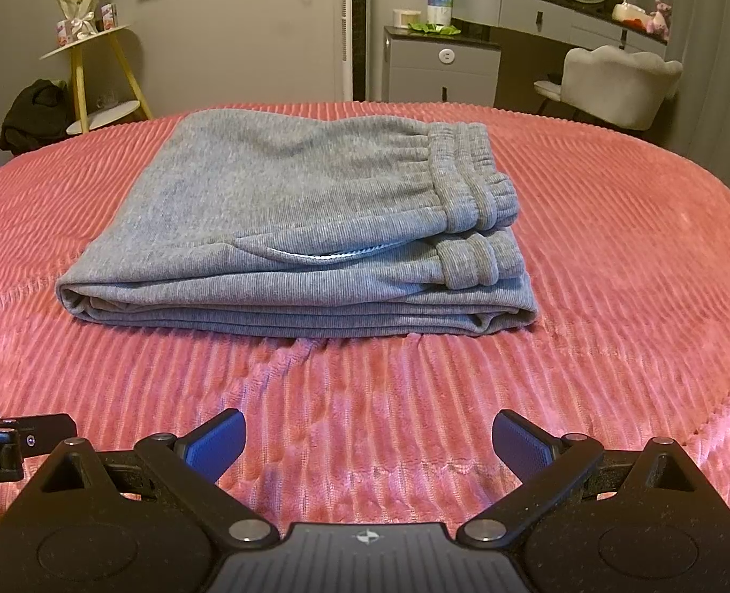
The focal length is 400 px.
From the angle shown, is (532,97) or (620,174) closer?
(620,174)

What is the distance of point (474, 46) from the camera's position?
114.8 cm

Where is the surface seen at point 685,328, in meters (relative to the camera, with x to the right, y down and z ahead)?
(0.256, 0.021, 0.240)

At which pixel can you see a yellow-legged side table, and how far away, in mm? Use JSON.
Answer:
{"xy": [80, 91], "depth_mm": 1127}

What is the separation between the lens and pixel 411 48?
1.16 m

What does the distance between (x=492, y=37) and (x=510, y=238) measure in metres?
1.35

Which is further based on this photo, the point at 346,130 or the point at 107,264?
the point at 346,130

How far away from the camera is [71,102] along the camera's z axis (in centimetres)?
130.9

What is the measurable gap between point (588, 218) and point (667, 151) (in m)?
0.39

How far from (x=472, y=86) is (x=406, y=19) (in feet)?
1.36

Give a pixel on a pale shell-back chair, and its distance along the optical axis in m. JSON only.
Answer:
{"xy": [620, 82], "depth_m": 0.965}

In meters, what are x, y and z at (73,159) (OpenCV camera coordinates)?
(-0.452, -0.221, 0.467)

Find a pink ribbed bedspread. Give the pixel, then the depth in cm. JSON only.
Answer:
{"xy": [603, 278], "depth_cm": 27.7}

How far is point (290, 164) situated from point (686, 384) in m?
0.35

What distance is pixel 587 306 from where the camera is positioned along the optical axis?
253 mm

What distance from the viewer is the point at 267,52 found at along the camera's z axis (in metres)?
1.52

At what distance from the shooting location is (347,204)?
0.840ft

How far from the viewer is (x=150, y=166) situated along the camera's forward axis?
0.31 m

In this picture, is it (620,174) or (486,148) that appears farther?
(620,174)

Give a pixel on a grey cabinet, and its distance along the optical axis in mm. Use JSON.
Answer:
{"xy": [441, 66], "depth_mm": 1201}

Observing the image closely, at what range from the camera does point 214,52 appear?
1.48 m
